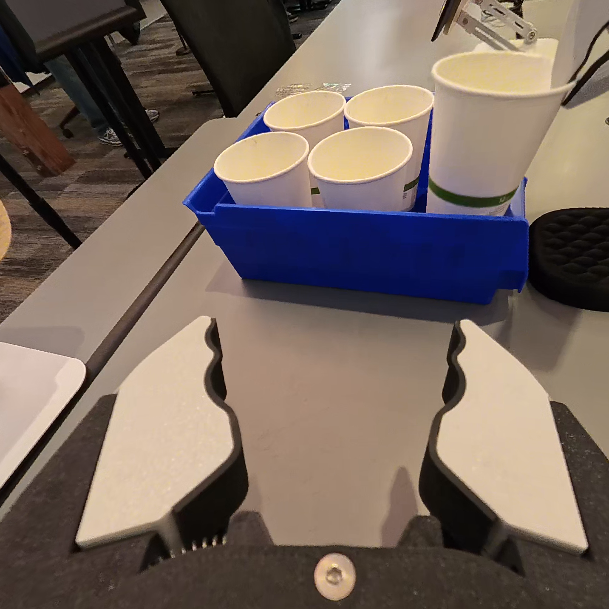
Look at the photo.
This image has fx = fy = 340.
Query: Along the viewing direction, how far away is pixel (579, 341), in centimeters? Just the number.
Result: 25.5
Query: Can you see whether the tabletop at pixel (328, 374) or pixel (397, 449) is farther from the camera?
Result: tabletop at pixel (328, 374)
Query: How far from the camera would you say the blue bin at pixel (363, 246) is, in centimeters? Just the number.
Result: 29.0
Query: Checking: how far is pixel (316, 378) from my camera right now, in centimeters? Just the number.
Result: 29.0
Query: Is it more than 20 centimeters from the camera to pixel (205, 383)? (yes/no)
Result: No.
